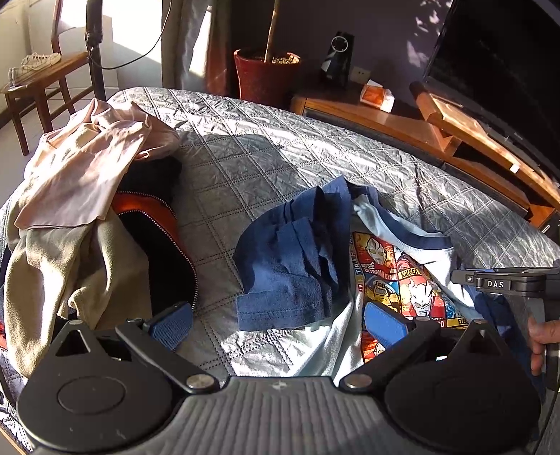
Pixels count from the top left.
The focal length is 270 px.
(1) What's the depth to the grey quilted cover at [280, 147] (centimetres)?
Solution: The grey quilted cover at [280, 147] lies at roughly 41.2 centimetres from the camera.
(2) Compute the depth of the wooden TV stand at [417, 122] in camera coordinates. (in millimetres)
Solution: Along the camera's viewing axis, the wooden TV stand at [417, 122] is 948 millimetres out.
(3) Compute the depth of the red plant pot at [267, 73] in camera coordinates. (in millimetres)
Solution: From the lens, the red plant pot at [267, 73] is about 823 millimetres away.
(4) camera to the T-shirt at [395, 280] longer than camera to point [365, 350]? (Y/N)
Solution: Y.
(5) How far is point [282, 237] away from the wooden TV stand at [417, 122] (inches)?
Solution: The actual distance between point [282, 237] and the wooden TV stand at [417, 122] is close to 39.3 inches.
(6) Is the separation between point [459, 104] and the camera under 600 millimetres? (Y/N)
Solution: N.
